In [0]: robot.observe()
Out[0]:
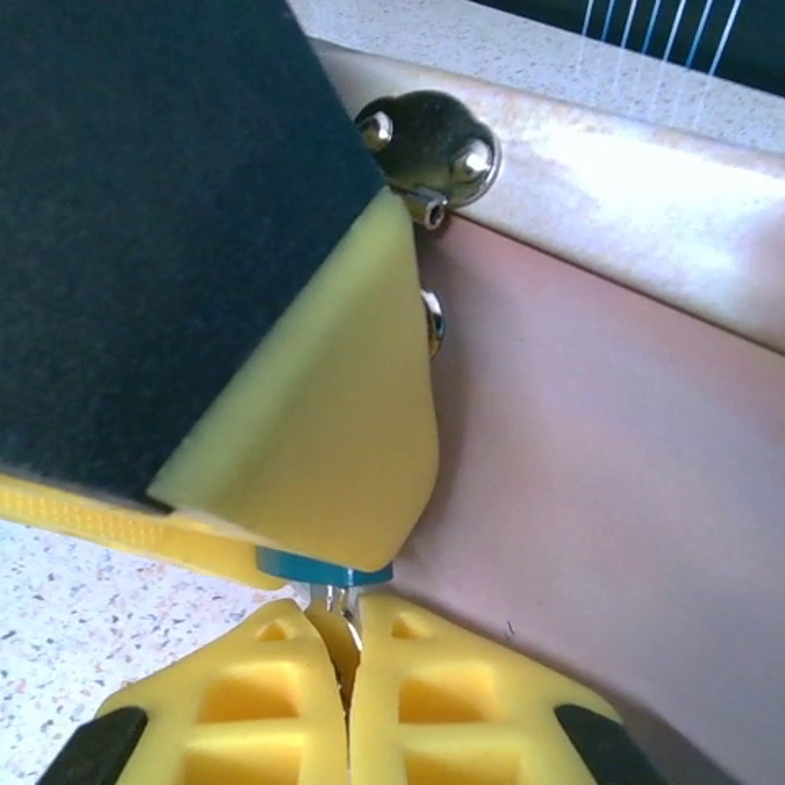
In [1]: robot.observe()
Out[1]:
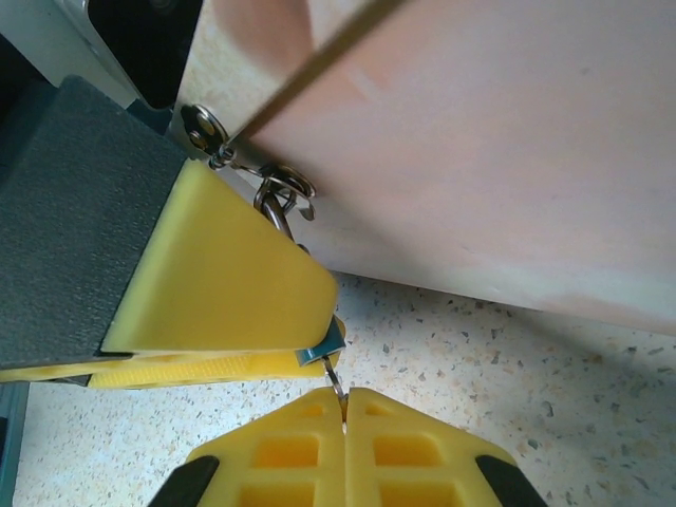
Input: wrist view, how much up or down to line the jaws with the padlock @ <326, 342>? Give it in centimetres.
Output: Jog 1.8 cm up.
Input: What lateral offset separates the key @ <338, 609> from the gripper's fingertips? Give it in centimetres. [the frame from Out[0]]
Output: Close to 0.1 cm to the left.
